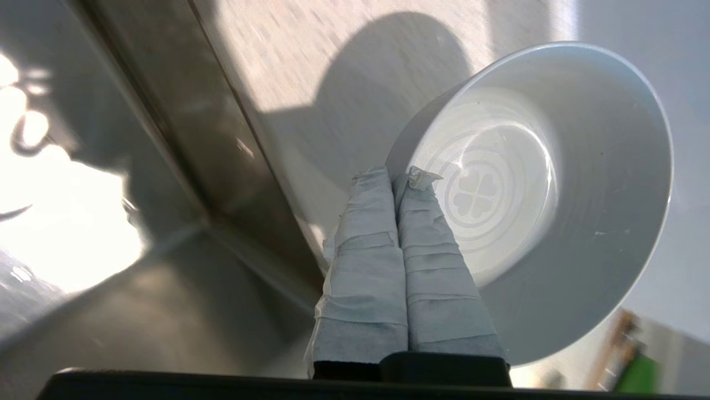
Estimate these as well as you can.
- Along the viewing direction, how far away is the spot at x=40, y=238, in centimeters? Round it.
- about 29 centimeters
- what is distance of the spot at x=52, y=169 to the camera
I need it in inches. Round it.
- about 11 inches
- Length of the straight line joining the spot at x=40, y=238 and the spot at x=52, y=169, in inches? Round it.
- about 2 inches
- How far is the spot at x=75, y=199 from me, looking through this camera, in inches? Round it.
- about 12 inches
